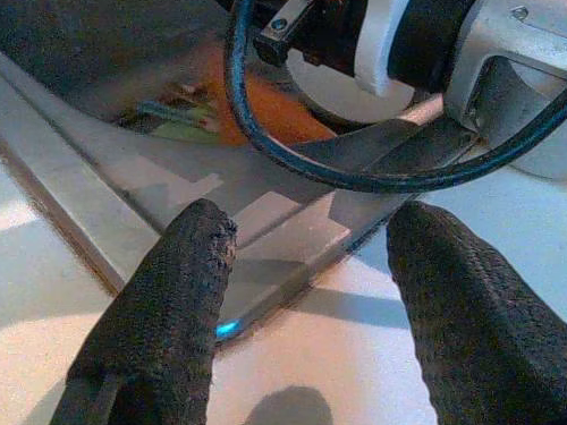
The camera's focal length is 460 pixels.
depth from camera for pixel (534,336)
63 mm.
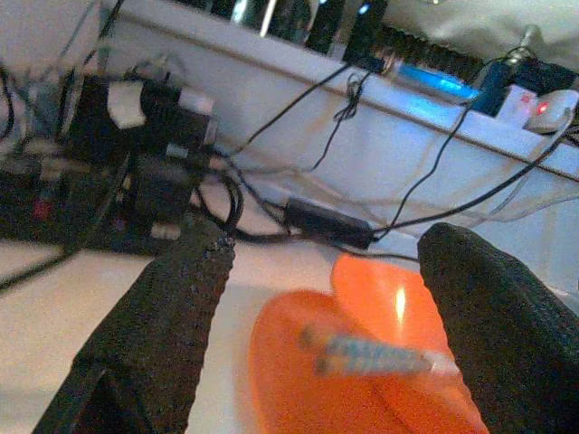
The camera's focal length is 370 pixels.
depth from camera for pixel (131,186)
297 mm.
